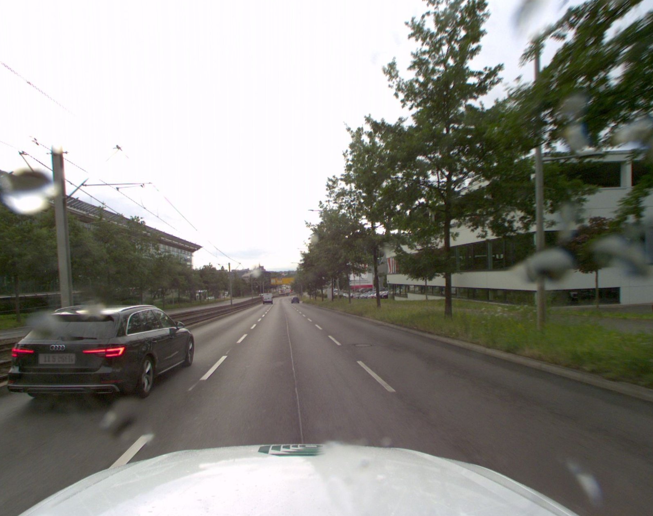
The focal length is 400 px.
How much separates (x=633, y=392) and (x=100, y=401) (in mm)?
7250

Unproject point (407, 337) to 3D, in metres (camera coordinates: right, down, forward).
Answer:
(2.72, 2.74, 13.76)

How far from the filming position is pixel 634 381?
621cm

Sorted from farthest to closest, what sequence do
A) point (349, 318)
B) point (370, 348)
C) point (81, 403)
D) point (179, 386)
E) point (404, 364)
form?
point (349, 318)
point (370, 348)
point (404, 364)
point (179, 386)
point (81, 403)

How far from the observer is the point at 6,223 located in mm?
31224

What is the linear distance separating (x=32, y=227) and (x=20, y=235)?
3.79 feet

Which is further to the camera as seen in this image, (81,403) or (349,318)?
(349,318)

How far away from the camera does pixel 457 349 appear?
422 inches

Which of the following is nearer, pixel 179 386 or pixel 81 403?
pixel 81 403

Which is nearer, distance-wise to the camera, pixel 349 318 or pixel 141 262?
pixel 349 318

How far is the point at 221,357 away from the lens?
9573 mm

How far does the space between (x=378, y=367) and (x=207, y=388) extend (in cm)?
359

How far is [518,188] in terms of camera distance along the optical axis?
1355 centimetres

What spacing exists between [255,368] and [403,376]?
3.01 meters

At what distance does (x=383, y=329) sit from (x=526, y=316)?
653 centimetres

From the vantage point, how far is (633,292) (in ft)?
96.5

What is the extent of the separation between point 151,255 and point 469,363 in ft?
196

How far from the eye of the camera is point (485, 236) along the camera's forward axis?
17305 mm

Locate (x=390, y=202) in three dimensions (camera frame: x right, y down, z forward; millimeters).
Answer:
(2457, -2138, 16515)

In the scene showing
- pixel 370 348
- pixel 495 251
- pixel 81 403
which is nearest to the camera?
pixel 81 403

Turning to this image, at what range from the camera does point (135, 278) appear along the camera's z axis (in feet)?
166

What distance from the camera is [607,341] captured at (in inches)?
340

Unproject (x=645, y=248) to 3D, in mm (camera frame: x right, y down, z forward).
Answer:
(21531, -455, 29718)
